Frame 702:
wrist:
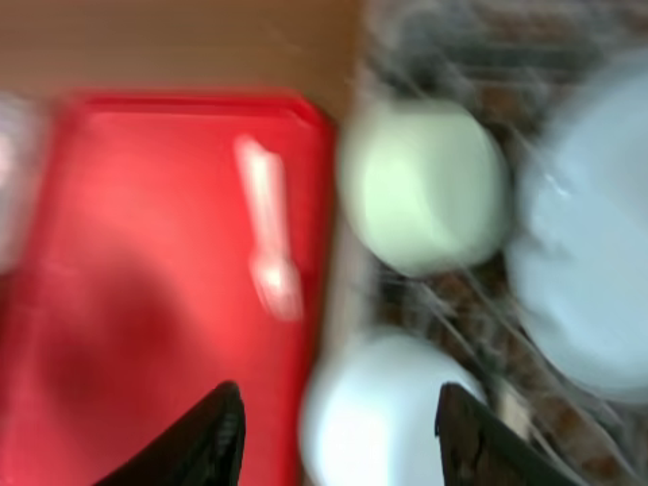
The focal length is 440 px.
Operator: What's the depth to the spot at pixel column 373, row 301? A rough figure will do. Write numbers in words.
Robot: thirty-six centimetres
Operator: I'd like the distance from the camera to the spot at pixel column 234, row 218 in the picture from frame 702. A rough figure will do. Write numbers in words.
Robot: forty-one centimetres
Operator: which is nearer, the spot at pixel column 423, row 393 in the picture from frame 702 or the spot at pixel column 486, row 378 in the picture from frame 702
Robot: the spot at pixel column 423, row 393 in the picture from frame 702
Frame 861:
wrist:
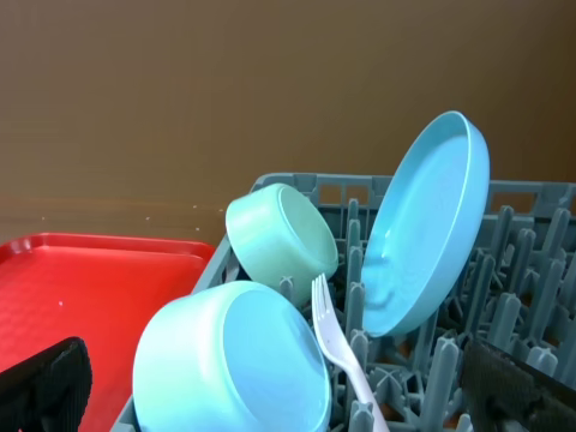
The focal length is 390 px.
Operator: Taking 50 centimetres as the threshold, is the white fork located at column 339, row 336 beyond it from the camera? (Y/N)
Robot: N
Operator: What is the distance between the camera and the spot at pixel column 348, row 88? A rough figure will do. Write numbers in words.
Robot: fifty-six centimetres
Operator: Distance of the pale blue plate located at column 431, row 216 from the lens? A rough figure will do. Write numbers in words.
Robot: thirty-four centimetres
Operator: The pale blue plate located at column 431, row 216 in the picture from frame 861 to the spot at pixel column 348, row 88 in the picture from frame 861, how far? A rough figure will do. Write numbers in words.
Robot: twenty-nine centimetres
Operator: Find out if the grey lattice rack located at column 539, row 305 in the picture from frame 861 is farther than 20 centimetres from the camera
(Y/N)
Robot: Y
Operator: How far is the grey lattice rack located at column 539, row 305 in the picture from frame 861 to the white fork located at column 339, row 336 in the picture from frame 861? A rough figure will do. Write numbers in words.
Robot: twenty-one centimetres
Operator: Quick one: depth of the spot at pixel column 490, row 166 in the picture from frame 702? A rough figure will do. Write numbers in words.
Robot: twenty-nine centimetres
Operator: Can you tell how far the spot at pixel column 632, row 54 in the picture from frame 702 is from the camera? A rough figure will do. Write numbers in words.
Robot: thirty-two centimetres
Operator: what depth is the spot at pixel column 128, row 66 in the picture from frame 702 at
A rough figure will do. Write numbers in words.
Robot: forty-six centimetres
